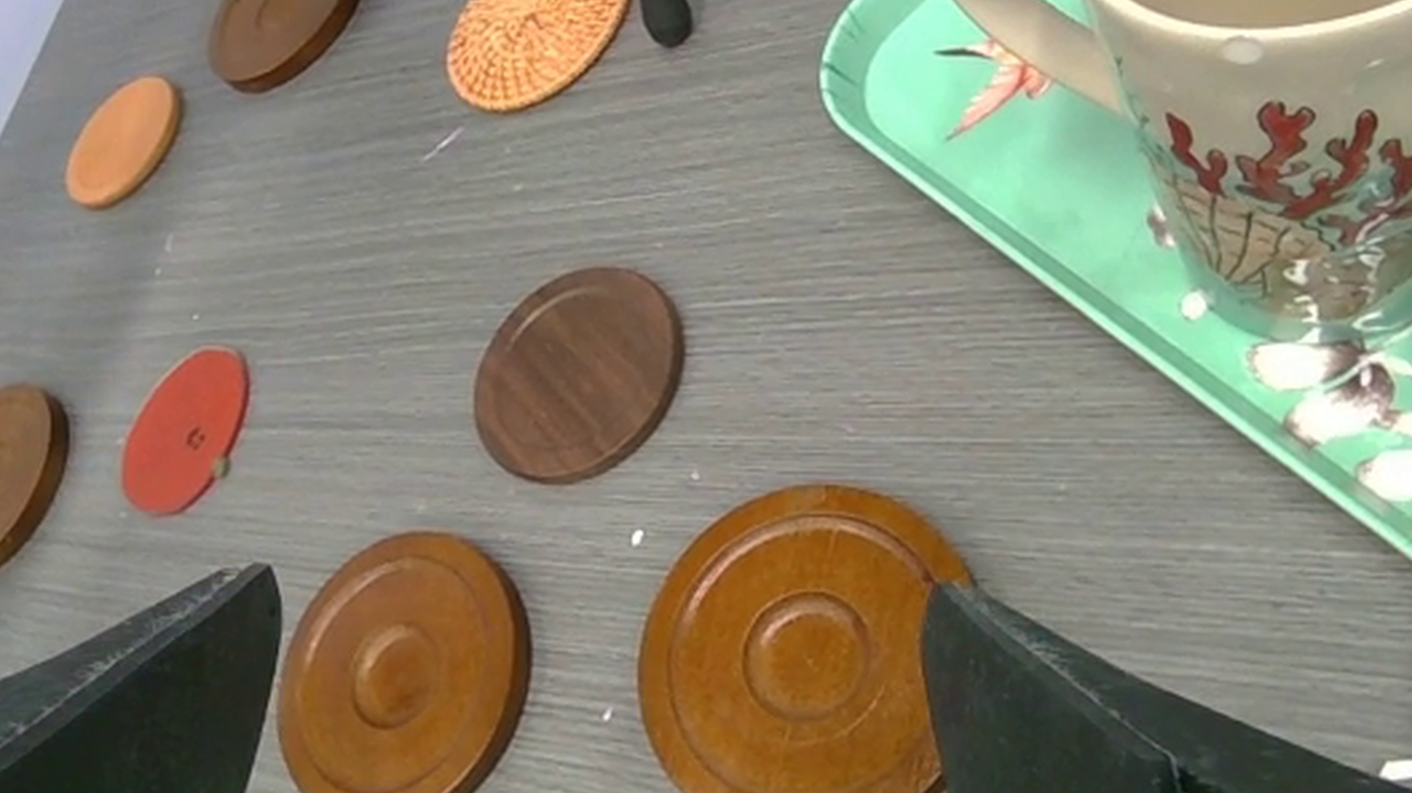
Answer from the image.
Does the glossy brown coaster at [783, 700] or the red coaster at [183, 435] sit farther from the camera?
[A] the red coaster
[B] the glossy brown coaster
A
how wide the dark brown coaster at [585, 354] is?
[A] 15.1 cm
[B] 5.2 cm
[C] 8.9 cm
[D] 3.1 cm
C
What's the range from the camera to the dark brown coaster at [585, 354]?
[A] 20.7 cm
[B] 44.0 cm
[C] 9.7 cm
B
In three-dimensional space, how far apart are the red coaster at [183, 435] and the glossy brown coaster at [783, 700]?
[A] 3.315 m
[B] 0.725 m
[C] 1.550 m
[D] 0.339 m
D
